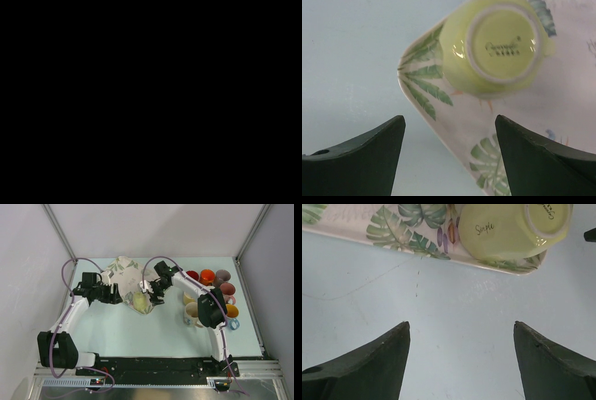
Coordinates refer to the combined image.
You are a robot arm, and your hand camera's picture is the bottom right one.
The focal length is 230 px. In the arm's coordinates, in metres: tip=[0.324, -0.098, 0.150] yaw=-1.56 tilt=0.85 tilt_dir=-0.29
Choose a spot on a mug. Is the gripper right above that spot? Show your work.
Mug: pixel (514, 216)
Going straight down, the gripper lands at: (427, 305)
Offset right in the image ≈ 0.054 m
Offset up in the image ≈ 0.082 m
Image right, in the arm's axes = (cos(yaw), sin(yaw)) = (cos(-1.56), sin(-1.56)) = (0.011, -1.000)
Image up, in the arm's axes = (-sin(yaw), cos(yaw)) = (1.000, 0.011)
Move = offset right · image right + offset up · image up = 0.054 · (0.011, -1.000) + 0.082 · (1.000, 0.011) = (0.083, -0.053) m
Goal = tip + move = (0.324, -0.098) + (0.083, -0.053) = (0.407, -0.151) m
Distance to move = √(0.083² + (-0.053)²) = 0.098 m
Lined up (within 0.02 m)? 0.098 ≥ 0.02, so no
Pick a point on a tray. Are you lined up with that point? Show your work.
Tray: pixel (346, 210)
Going straight down, the gripper lands at: (427, 305)
Offset right in the image ≈ -0.085 m
Offset up in the image ≈ 0.104 m
Image right, in the arm's axes = (cos(yaw), sin(yaw)) = (cos(-1.56), sin(-1.56)) = (0.011, -1.000)
Image up, in the arm's axes = (-sin(yaw), cos(yaw)) = (1.000, 0.011)
Move = offset right · image right + offset up · image up = -0.085 · (0.011, -1.000) + 0.104 · (1.000, 0.011) = (0.103, 0.086) m
Goal = tip + move = (0.324, -0.098) + (0.103, 0.086) = (0.427, -0.012) m
Distance to move = √(0.103² + 0.086²) = 0.134 m
Lined up (within 0.02 m)? 0.134 ≥ 0.02, so no
